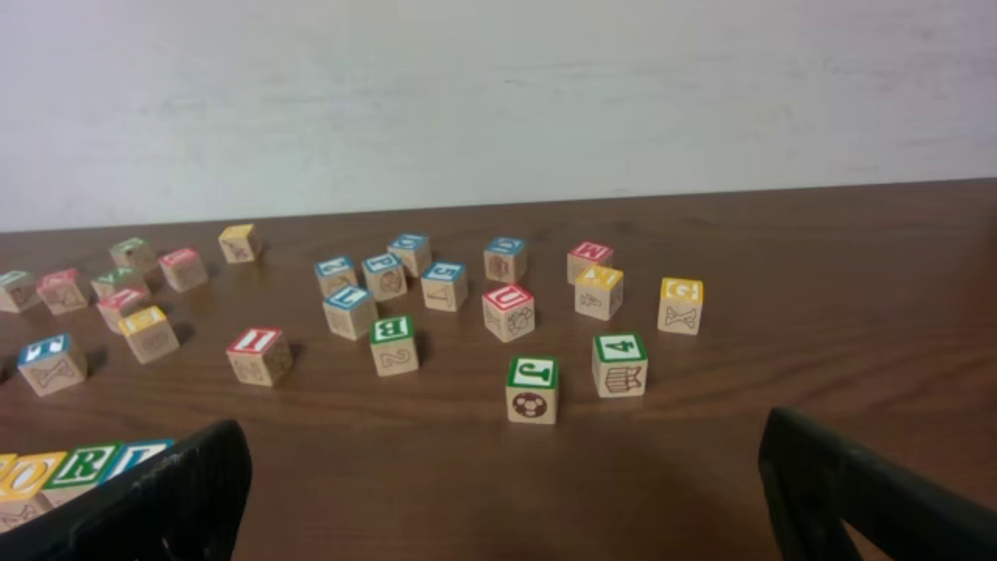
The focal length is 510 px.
What's the forward offset of the red-faced cube seen at column 260, row 359 from the fingertips along the tool axis in mm? Return JSON.
Answer: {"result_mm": 227}
What forward distance along the tool axis separates the fingertips from the yellow-faced cube seen at column 679, row 312 in mm? Return JSON.
Answer: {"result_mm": 263}
To grab the red-faced cube seen at column 260, row 359, do I steer left or right? Return JSON.
Answer: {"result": "left"}
Sideways distance, fingertips to the yellow-faced cube seen at column 679, row 312 in mm? Return JSON. Positive means left.
Answer: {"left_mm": -138}
